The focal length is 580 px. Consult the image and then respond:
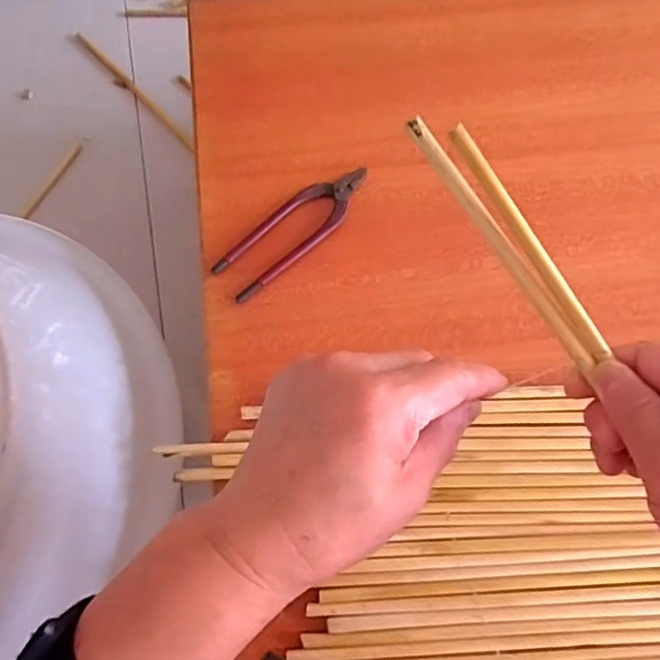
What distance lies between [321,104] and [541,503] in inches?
14.94

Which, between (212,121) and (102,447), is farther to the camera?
(212,121)

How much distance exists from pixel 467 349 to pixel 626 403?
22.7 centimetres

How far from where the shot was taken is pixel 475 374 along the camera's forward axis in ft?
0.770

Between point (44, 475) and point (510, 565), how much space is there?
32.3 cm

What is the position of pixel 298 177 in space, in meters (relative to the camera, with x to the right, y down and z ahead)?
(-0.027, -0.133, 0.502)

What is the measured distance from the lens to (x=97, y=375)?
1.464 feet

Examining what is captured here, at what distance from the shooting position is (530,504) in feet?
1.374

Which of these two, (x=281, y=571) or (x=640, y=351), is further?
(x=640, y=351)

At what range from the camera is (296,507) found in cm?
20.6

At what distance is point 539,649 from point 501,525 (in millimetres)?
82

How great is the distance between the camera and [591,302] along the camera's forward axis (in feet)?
1.539

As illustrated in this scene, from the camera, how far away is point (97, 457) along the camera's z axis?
42.0cm

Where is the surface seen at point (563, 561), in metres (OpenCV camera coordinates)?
(0.165, 0.163, 0.406)

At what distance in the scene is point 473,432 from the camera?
0.431 meters

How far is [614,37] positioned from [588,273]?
24.6 cm

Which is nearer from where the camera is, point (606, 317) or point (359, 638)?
point (359, 638)

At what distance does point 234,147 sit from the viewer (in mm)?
506

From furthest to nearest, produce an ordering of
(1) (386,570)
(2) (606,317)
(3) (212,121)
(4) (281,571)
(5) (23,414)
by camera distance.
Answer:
(3) (212,121)
(2) (606,317)
(1) (386,570)
(5) (23,414)
(4) (281,571)

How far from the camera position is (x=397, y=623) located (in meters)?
0.397

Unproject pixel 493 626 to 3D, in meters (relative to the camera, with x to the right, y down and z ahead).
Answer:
(0.112, 0.204, 0.395)

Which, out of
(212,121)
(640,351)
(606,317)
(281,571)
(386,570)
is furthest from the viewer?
(212,121)

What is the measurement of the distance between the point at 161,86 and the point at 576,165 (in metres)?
0.595
